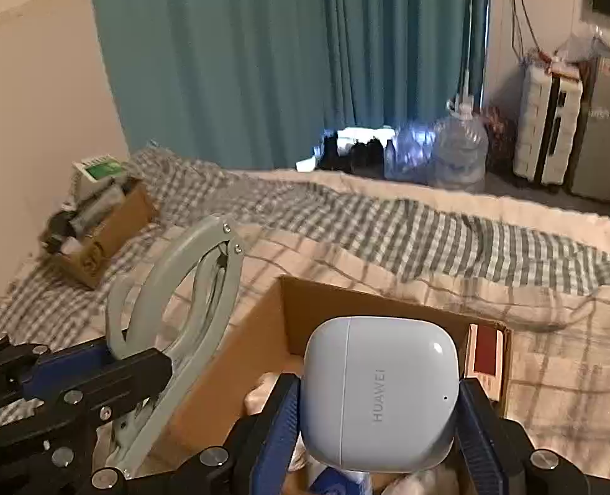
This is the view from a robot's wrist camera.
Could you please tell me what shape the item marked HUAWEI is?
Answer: It is a square with well-rounded corners.
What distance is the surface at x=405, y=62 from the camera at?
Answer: About 2041 millimetres
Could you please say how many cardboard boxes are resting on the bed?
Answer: There are two cardboard boxes on the bed.
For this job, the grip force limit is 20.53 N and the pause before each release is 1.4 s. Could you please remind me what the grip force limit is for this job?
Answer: 20.53 N
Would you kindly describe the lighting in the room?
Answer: Fairly dim indoor light.
